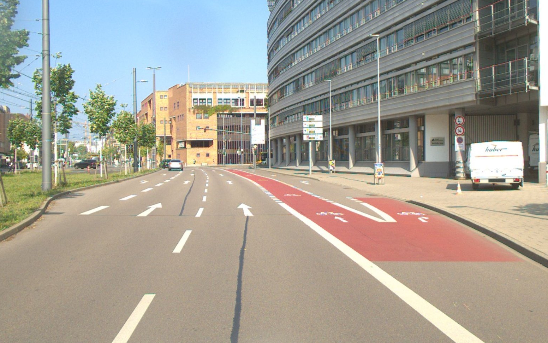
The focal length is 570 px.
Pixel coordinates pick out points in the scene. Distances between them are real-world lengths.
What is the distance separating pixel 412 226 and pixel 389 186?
1820 cm

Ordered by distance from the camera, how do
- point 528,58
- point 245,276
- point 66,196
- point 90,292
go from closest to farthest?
point 90,292 → point 245,276 → point 66,196 → point 528,58

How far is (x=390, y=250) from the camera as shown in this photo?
9912 mm

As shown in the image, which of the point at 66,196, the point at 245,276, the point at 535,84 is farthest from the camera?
the point at 535,84

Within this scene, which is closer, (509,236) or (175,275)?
(175,275)

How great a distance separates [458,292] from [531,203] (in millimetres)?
12006

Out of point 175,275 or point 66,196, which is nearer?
point 175,275

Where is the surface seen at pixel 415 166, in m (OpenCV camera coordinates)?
(10.34, -0.36, 41.51)

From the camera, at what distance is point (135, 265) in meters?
8.46

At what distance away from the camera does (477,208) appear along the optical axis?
16691 millimetres

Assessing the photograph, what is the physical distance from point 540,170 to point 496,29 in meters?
8.12

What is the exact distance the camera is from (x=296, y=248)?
1000 centimetres

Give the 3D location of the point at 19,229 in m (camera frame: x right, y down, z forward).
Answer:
(-5.19, 1.12, 11.77)

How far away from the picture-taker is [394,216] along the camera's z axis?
52.1ft

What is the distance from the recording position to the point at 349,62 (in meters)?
51.7

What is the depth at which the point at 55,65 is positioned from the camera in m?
27.9

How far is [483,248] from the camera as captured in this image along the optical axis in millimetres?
10132

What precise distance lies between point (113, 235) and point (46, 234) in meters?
1.39

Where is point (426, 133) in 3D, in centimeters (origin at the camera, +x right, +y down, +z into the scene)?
(1110, -263, 4120)

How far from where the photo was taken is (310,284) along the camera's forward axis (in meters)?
7.15

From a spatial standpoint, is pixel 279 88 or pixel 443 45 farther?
pixel 279 88

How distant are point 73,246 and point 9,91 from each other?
317 inches

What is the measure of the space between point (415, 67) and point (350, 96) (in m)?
12.5
